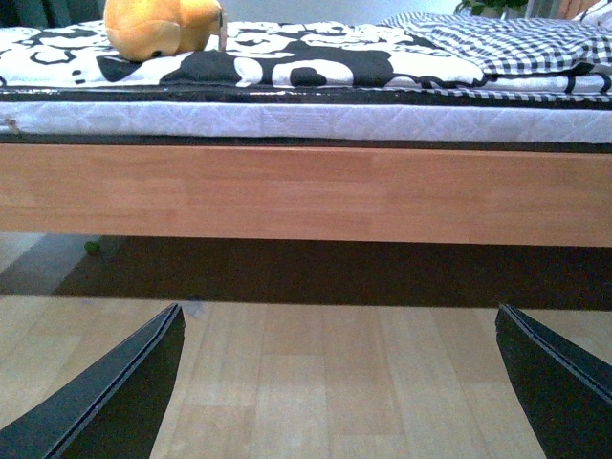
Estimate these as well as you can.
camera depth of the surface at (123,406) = 73 mm.
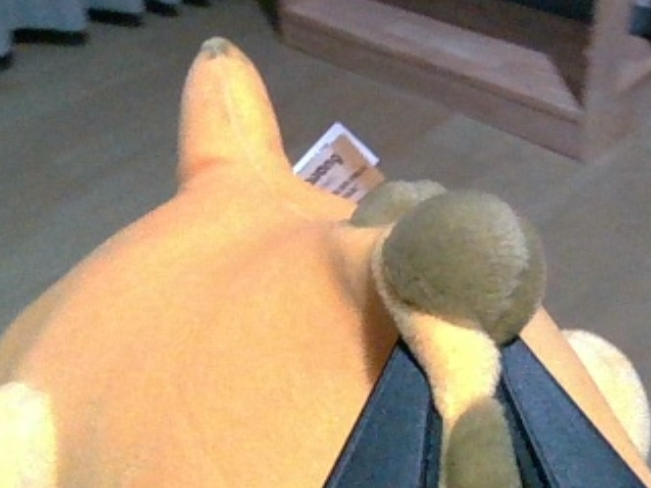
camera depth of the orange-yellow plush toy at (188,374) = 129 mm.
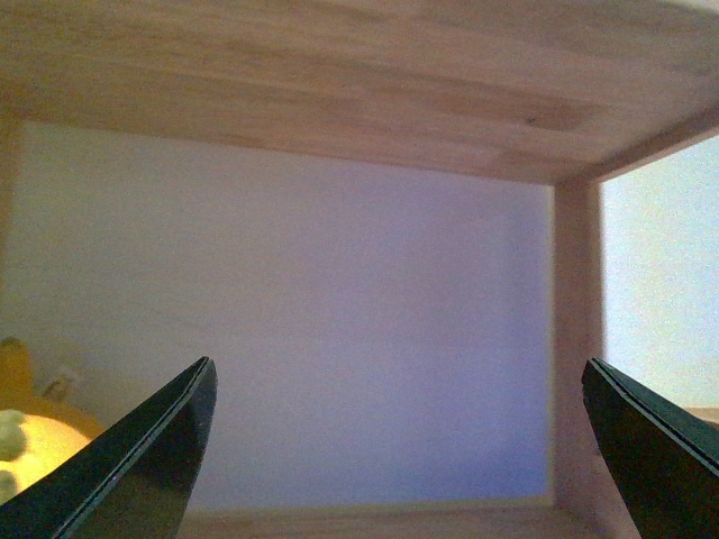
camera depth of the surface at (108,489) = 65 mm.
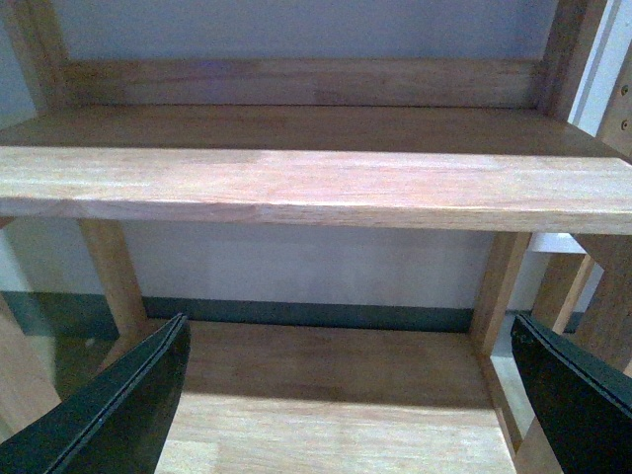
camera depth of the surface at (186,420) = 595 mm.
